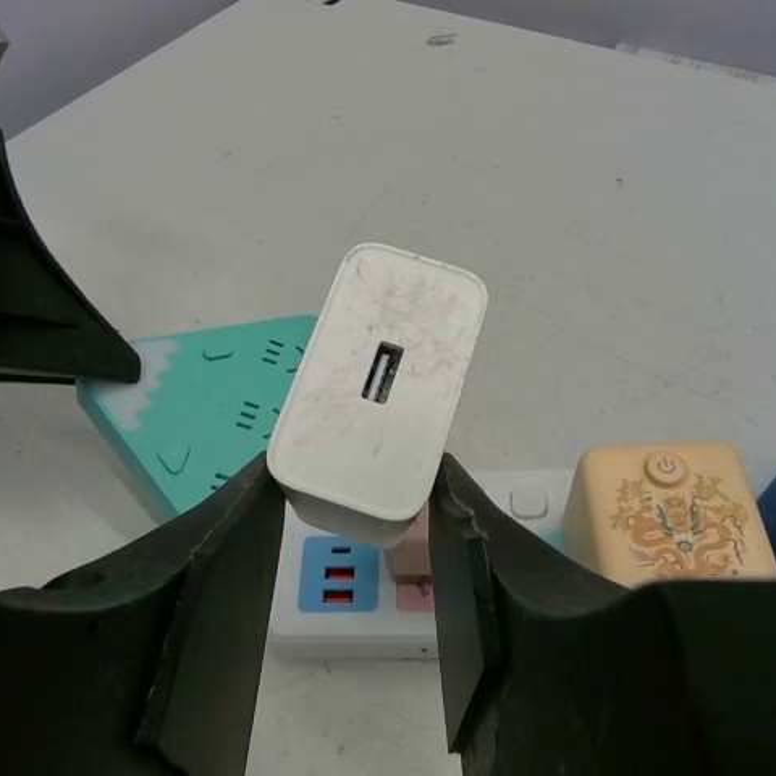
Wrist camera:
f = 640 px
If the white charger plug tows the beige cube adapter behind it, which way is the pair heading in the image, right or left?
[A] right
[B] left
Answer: B
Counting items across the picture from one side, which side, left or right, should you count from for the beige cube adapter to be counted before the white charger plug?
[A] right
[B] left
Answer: A
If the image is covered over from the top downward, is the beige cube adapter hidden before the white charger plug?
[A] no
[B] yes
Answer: A
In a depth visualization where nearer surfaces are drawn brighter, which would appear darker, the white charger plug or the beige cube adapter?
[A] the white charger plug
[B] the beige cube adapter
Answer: B
